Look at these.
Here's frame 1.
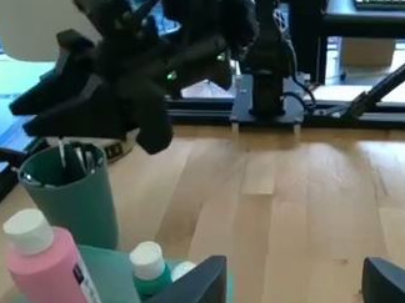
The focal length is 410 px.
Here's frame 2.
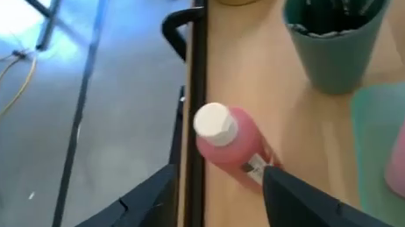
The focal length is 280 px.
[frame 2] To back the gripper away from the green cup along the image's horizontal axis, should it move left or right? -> Left
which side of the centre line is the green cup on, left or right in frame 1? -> Left
